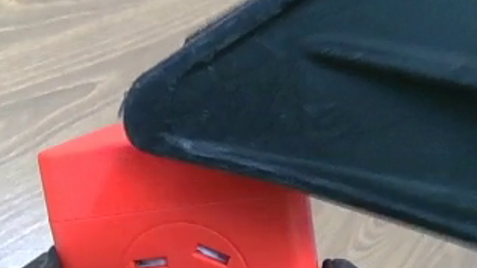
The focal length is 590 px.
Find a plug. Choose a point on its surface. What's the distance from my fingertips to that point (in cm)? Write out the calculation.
Where the fingertips would meet: pixel (199, 266), depth: about 14.9 cm
Plug: pixel (190, 261), depth: about 12.9 cm
Forward = object depth - fingertip depth = 12.9 - 14.9 = -2.0 cm
Right of the fingertips: about -0.1 cm
Down from the fingertips: about -0.3 cm
Straight-line distance = sqrt(forward^2 + right^2 + down^2) = sqrt((-2.0)^2 + (-0.1)^2 + (-0.3)^2) = 2.0 cm
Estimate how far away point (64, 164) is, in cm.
12.9
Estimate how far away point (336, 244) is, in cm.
45.9
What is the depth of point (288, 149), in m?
0.094
